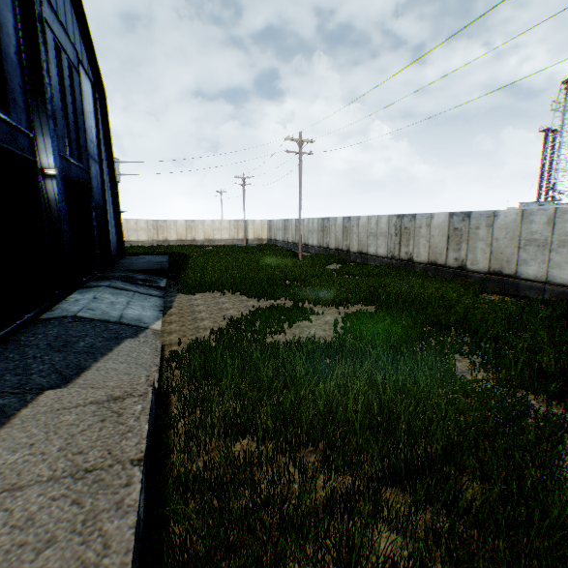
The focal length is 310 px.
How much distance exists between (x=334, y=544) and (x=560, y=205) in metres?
90.0

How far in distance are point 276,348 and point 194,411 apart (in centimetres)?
215

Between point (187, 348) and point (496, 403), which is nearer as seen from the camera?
point (496, 403)

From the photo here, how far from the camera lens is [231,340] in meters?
8.24

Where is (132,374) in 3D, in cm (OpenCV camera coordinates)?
(-296, 176, 620)

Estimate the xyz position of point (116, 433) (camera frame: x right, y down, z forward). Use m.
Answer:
(-2.03, 1.81, 3.88)

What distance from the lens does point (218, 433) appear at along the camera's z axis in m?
4.52

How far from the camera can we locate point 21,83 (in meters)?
8.76

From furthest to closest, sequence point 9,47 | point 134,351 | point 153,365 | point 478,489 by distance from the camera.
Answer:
point 9,47 > point 134,351 > point 153,365 > point 478,489

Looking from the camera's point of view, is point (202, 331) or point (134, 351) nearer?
point (134, 351)

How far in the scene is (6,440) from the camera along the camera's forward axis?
3.80 metres

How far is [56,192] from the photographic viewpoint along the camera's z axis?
21.4 meters

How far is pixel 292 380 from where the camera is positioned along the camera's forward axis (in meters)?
6.06

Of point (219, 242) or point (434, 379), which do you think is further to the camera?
point (219, 242)

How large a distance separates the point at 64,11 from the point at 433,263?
21372mm

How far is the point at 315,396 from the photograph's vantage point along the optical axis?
17.1ft

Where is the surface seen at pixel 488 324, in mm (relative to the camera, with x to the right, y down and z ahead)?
(5638, 1106, 8420)

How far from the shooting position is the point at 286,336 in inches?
353

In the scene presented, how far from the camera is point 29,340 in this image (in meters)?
7.00

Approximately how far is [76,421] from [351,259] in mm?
22915

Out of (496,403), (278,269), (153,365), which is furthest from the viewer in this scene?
(278,269)

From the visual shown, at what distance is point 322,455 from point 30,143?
1130 centimetres

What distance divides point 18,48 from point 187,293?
369 inches
